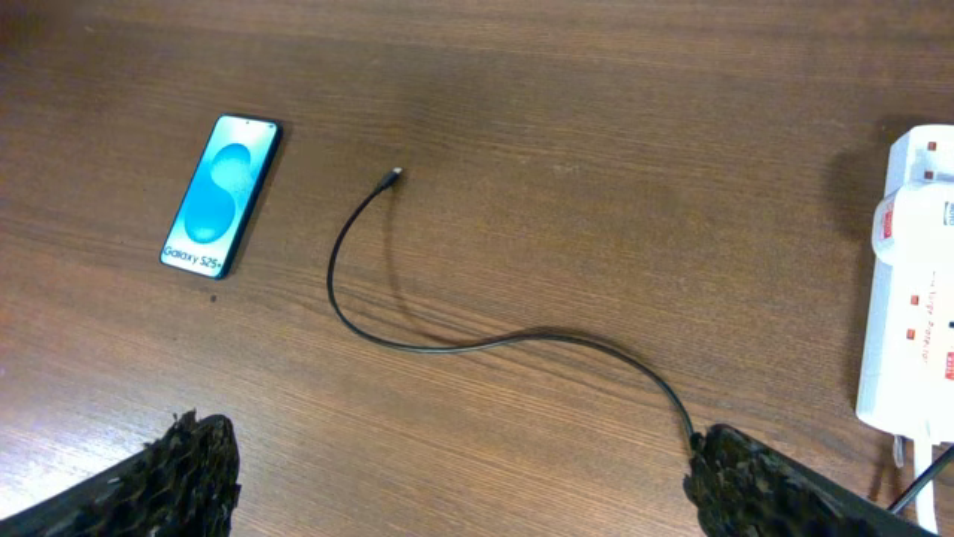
[request] The phone — how long is it? Tell me briefly.
[reply] Estimated 6.2 in.
[request] how far away is the phone from the camera in this shot
Tell me briefly.
[reply] Depth: 17.8 in.
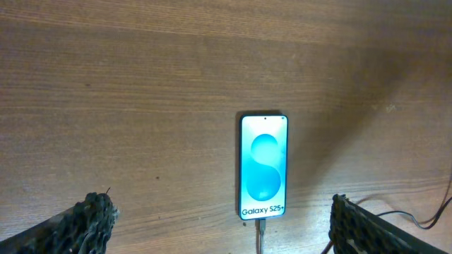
[request] how far away is the phone from the camera in this shot
Tell me briefly.
[reply] Depth: 13.3 in.
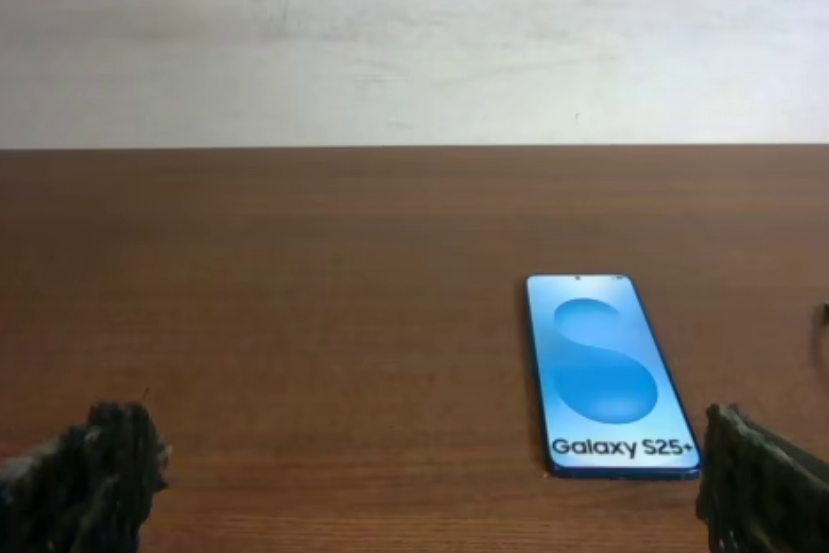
[request] how far away is the phone from the camera in this shot
Tell me briefly.
[reply] Depth: 11.8 in.
